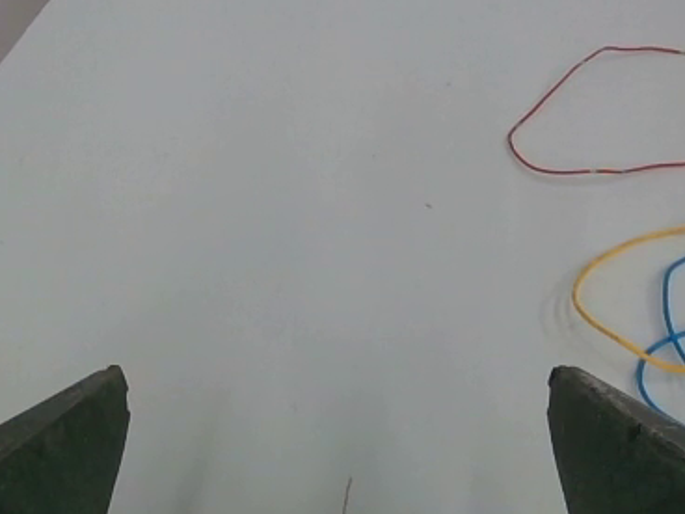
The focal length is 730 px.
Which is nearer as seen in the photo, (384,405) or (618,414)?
(618,414)

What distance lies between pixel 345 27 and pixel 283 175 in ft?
0.42

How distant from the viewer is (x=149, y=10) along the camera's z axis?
0.44m

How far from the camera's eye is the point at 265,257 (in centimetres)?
30.8

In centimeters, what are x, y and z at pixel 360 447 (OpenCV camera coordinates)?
(0.6, 6.6, 24.8)

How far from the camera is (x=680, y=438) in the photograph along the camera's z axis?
0.10m

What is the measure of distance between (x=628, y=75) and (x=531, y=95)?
2.14 inches

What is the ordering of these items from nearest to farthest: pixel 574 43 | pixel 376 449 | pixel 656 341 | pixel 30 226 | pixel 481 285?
pixel 376 449 → pixel 656 341 → pixel 481 285 → pixel 30 226 → pixel 574 43

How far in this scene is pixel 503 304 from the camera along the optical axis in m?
0.29

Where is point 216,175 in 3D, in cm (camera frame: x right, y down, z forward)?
(-5.9, -3.7, 34.3)

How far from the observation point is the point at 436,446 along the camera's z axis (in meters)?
0.25

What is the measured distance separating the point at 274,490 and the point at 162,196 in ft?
0.51

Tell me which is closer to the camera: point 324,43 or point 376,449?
point 376,449

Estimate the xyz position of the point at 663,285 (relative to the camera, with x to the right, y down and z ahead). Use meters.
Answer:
(0.129, 0.012, 0.290)

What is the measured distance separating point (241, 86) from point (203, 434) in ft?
0.67

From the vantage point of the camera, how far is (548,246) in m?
0.31

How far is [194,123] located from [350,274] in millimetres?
128

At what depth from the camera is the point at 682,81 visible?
379mm

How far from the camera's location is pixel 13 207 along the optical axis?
33.5 centimetres

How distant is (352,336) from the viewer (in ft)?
0.92

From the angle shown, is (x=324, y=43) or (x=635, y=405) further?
(x=324, y=43)

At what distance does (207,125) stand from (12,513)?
0.952ft

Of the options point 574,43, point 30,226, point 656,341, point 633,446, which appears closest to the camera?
point 633,446
